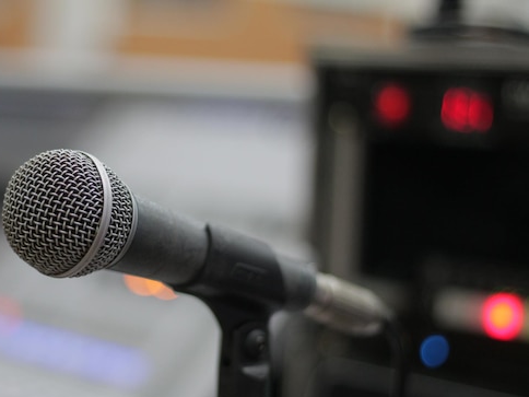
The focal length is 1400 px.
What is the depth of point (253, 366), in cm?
66.2
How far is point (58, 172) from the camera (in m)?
0.562
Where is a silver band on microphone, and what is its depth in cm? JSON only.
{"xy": [102, 221], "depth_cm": 55.3}
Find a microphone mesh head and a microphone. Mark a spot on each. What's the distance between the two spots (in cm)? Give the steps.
Microphone mesh head: at (66, 213), depth ≈ 55.4 cm
Microphone: at (163, 245), depth ≈ 58.4 cm
Gap across the image ≈ 4.0 cm
Depth gap = 58.4 - 55.4 = 3.0 cm
Distance = √(gap across the image² + depth gap²) = √(4.0² + 3.0²) = 5.0 cm
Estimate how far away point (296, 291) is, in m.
0.655
